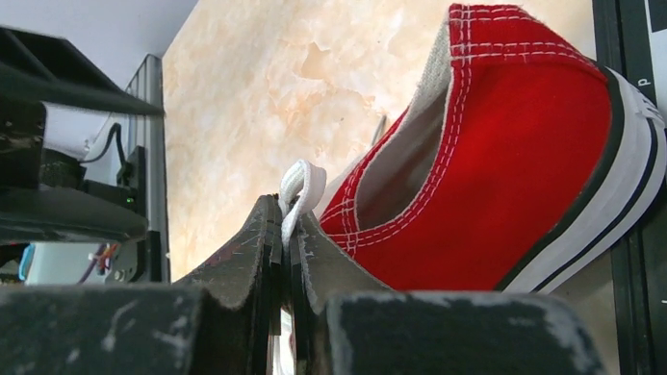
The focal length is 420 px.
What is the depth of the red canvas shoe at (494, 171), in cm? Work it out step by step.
True size ≈ 7.6 cm
Edges: (402, 114), (611, 244)
Size in the image = √((611 - 402)² + (244 - 114)²) = 246 px
Distance from the camera = focal length · true size / size in the image = 420 · 7.6 / 246 = 13.0 cm
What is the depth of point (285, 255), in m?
0.109
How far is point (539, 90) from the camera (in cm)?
11.5
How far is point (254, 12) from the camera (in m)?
0.446
